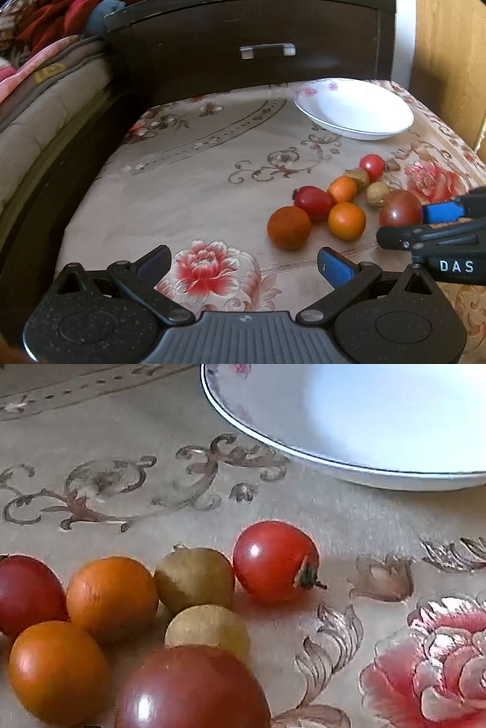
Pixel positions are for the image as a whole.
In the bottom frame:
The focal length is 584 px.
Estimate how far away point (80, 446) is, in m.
0.29
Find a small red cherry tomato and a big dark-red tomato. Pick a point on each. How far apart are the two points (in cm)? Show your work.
Small red cherry tomato: at (273, 561), depth ≈ 19.2 cm
Big dark-red tomato: at (192, 721), depth ≈ 14.2 cm
Gap across the image ≈ 5.0 cm
Depth gap = 19.2 - 14.2 = 5.0 cm
Distance = √(gap across the image² + depth gap²) = √(5.0² + 5.0²) = 7.1 cm
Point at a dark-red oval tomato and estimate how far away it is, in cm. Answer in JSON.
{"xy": [22, 594], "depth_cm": 19.4}
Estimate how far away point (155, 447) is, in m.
0.28
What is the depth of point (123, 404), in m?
0.31
